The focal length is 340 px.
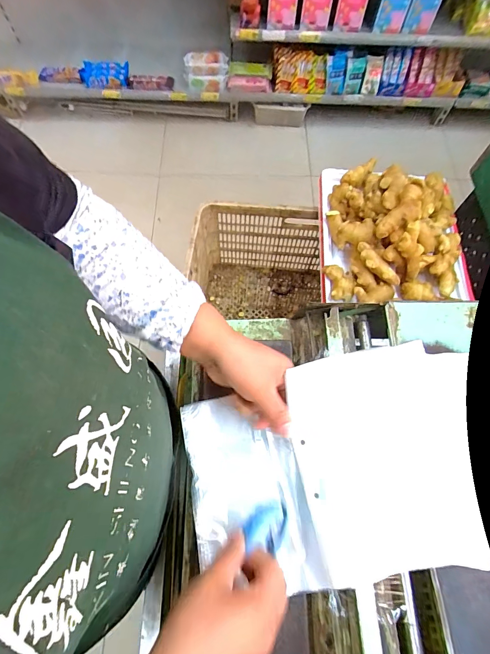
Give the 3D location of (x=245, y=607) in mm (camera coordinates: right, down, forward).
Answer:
(0, 214, 260)

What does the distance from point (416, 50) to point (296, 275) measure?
1139mm

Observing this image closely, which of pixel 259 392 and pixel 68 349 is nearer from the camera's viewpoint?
pixel 68 349

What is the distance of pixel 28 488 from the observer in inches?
6.40

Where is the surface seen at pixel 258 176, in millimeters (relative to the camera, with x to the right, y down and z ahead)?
(69, -768, 1736)

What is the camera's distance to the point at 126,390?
0.241m

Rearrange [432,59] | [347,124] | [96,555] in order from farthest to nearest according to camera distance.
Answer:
[347,124], [432,59], [96,555]

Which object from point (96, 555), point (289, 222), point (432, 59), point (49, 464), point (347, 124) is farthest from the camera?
point (347, 124)

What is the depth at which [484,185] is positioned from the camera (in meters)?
0.903

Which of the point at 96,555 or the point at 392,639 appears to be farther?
the point at 392,639

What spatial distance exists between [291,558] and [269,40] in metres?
1.845

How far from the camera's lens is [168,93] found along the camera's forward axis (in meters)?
1.749

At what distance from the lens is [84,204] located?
1.049 feet

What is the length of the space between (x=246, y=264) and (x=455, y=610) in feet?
3.311

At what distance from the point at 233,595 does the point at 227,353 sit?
204 mm

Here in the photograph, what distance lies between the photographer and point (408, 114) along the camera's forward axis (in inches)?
67.21

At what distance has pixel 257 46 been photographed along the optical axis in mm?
1515

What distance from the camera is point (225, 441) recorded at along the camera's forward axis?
425 millimetres

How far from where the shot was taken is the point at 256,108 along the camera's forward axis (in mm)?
1748

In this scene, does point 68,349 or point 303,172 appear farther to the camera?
point 303,172

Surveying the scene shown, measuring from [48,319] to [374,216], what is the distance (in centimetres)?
79.5

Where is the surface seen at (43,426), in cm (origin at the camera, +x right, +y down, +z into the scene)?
(-9.9, 4.9, 16.8)

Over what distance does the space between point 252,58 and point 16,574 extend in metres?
1.967
